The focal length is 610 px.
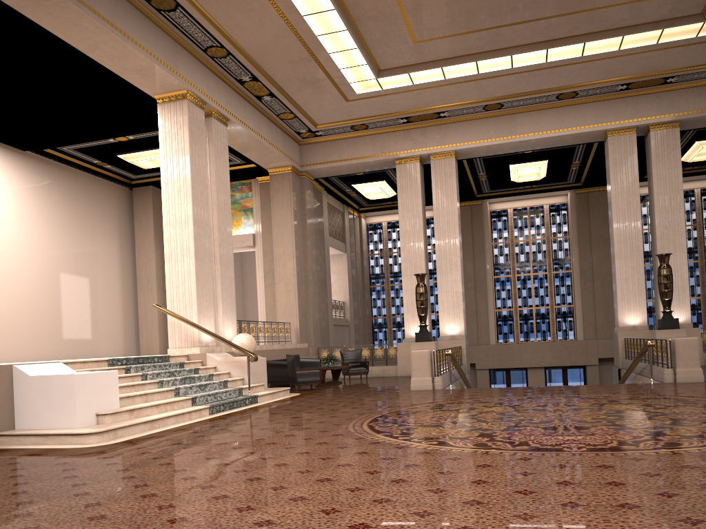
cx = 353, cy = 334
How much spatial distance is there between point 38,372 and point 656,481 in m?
7.11

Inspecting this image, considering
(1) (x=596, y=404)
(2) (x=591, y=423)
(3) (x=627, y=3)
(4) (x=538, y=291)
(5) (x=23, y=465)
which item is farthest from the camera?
(4) (x=538, y=291)

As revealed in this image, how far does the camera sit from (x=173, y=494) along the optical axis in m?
4.31

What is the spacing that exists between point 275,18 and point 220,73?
247 centimetres

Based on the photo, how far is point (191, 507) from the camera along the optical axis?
12.9 feet

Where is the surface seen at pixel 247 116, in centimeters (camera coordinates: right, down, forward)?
(-260, -537, 1493)

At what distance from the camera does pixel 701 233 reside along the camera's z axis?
72.8 ft

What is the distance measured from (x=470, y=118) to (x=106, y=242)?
1133 centimetres

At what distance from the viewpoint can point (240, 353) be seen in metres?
12.3

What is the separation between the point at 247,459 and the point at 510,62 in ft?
39.9

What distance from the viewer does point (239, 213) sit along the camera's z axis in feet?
63.1

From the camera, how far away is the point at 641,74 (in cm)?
1504

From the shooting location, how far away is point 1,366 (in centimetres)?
747

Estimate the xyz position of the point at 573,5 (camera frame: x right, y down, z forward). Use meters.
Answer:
(4.35, -6.48, 11.97)

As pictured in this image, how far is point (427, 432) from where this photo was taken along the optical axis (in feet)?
21.9

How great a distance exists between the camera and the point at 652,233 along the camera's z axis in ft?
53.7

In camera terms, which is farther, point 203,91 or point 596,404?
point 203,91

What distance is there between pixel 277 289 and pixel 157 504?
14.3 meters

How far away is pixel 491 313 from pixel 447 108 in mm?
9428

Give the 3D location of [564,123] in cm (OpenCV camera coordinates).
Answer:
(570, -568, 1638)

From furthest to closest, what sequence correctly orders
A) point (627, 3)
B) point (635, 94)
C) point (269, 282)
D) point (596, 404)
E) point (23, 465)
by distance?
point (269, 282), point (635, 94), point (627, 3), point (596, 404), point (23, 465)

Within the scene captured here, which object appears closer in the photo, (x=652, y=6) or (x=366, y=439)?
(x=366, y=439)

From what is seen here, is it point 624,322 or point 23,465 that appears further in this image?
point 624,322
